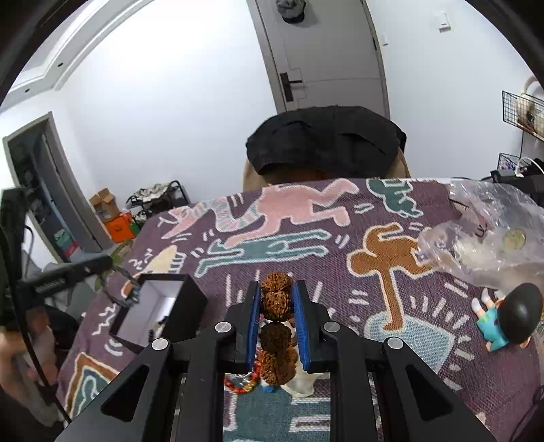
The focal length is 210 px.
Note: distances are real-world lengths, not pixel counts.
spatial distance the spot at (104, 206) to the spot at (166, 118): 1329 millimeters.
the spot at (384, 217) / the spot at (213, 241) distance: 332 millimeters.
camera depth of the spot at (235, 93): 1318 millimeters.
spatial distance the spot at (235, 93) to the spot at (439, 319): 1710 millimeters.
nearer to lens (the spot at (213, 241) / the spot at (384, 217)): The spot at (384, 217).
